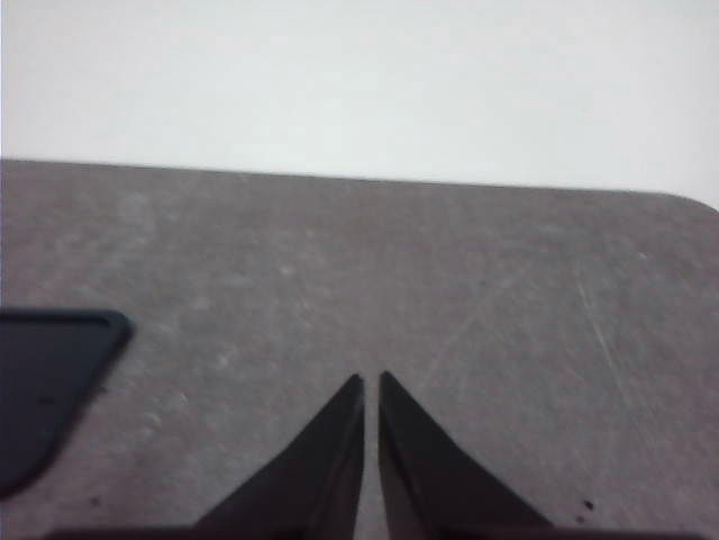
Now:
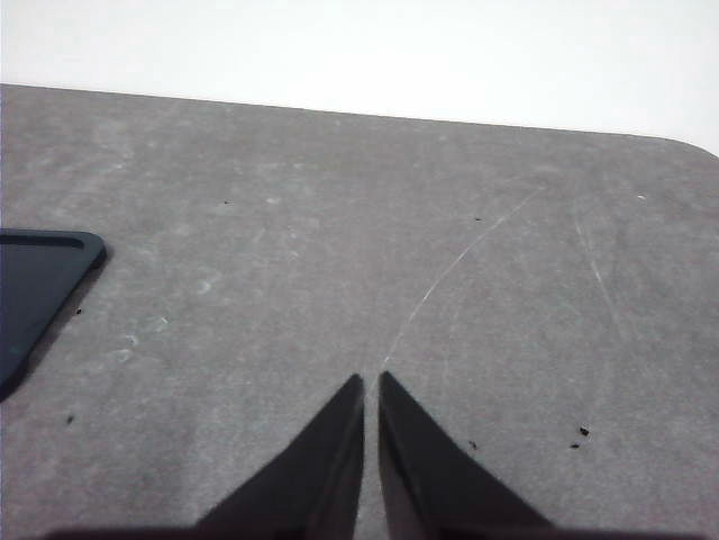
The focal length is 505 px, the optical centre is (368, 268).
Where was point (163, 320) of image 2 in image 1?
[183, 397]
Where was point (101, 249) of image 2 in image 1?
[125, 326]
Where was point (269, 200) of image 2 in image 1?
[283, 270]
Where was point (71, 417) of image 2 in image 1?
[96, 500]
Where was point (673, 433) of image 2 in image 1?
[677, 505]
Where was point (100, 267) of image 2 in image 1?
[124, 345]
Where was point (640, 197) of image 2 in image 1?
[642, 256]
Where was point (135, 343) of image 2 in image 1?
[156, 422]
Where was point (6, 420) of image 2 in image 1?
[35, 503]
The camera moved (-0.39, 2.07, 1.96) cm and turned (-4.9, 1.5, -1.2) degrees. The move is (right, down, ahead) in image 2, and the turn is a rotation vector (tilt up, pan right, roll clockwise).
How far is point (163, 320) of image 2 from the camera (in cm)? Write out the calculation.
Match in image 1: (183, 397)
Lens distortion: small
Corrected for the turn = (183, 397) rotated by (4.9, -1.5, 1.2) degrees = (169, 349)
Shift in y = 349 - 320 = 29 px
Pixels from centre = 349 - 268 = 81 px
Depth = (focal length * move down - pixels from centre * move ahead) / shift = (505 * 2.07 - 81 * 1.96) / 29 = (1045.35 - 158.76) / 29 = 886.59 / 29 = 30.6 cm
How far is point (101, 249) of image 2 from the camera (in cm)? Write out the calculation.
Match in image 1: (125, 326)
Lens distortion: small
Corrected for the turn = (125, 326) rotated by (4.9, -1.5, 1.2) degrees = (109, 278)
Shift in y = 278 - 249 = 29 px
Pixels from centre = 278 - 268 = 10 px
Depth = (focal length * move down - pixels from centre * move ahead) / shift = (505 * 2.07 - 10 * 1.96) / 29 = (1045.35 - 19.6) / 29 = 1025.75 / 29 = 35.4 cm
